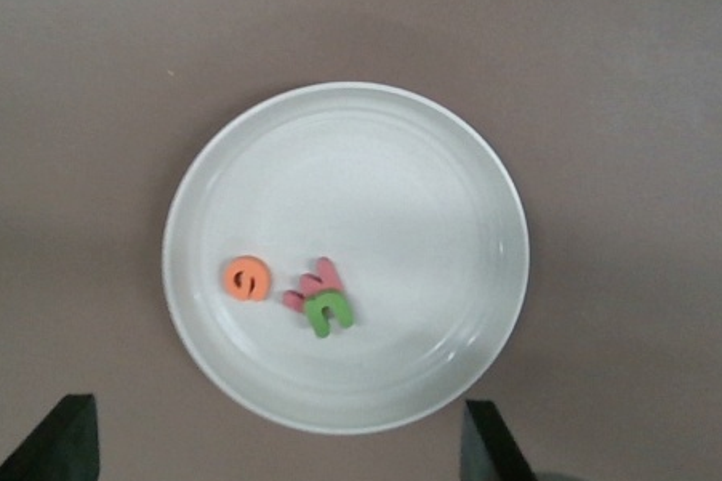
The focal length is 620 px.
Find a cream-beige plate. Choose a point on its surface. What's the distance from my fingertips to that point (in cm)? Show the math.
Where the fingertips would meet: at (285, 412), depth: about 16.4 cm
Cream-beige plate: at (433, 169), depth: about 34.2 cm
Forward = object depth - fingertip depth = 34.2 - 16.4 = 17.8 cm
Right of the fingertips: about 7.0 cm
Down from the fingertips: about -7.0 cm
Straight-line distance = sqrt(forward^2 + right^2 + down^2) = sqrt(17.8^2 + 7.0^2 + (-7.0)^2) = 20.4 cm
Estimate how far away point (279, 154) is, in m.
0.340
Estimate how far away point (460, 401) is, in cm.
37.7
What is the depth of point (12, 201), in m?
0.354
